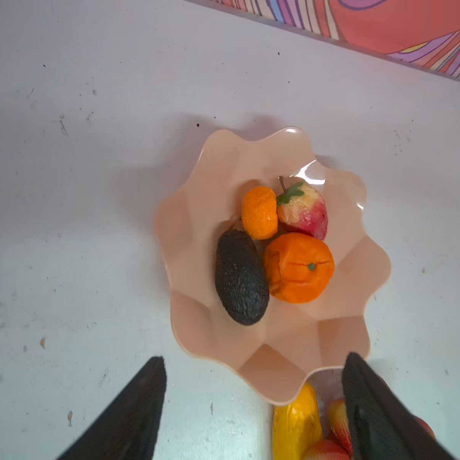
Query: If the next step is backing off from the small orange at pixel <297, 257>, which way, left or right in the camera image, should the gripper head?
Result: left
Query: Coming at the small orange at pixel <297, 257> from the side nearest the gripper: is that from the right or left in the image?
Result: left
